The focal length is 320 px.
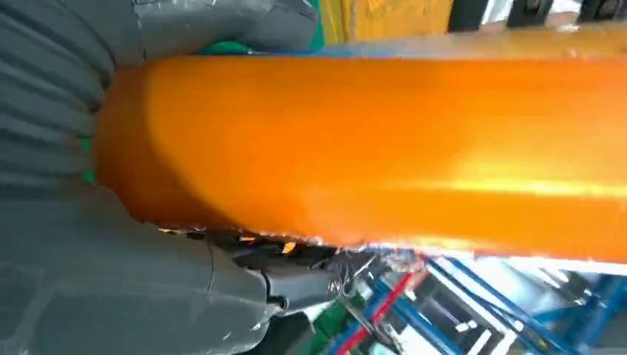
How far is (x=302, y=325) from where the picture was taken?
2.930ft

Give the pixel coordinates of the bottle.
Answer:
(370, 147)
